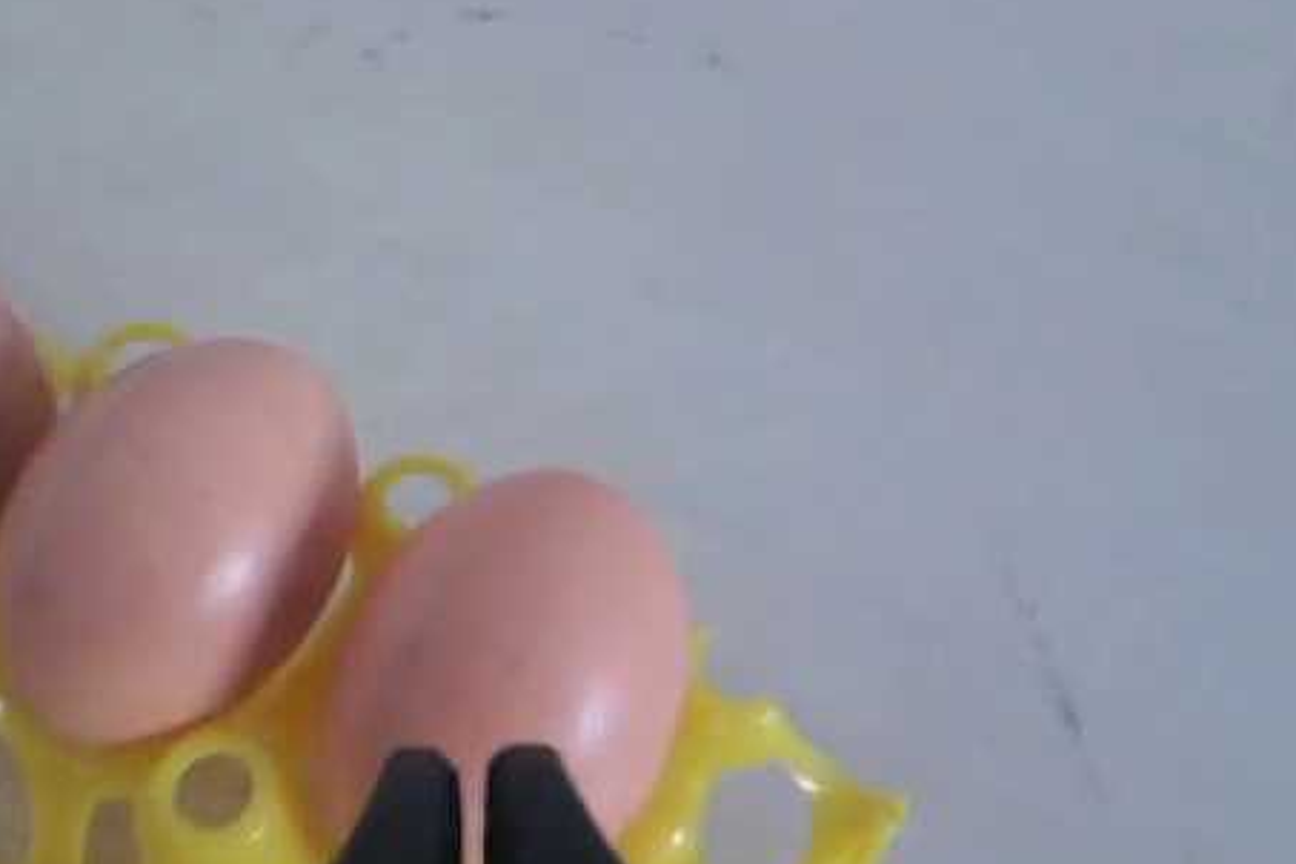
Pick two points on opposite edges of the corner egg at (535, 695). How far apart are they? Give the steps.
Real size ≈ 4.1 cm
Edges: (359, 609), (664, 758)
Apparent size = √((664 - 359)² + (758 - 609)²) = 339 px
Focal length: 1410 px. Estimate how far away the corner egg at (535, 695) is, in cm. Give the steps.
Distance = focal length · real size / apparent size = 1410 · 4.1 / 339 = 17.1 cm
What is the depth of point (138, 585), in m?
0.161
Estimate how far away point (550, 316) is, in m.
0.278
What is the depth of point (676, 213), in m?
0.294
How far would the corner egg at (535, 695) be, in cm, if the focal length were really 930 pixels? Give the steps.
Distance = focal length · real size / apparent size = 930 · 4.1 / 339 = 11.2 cm
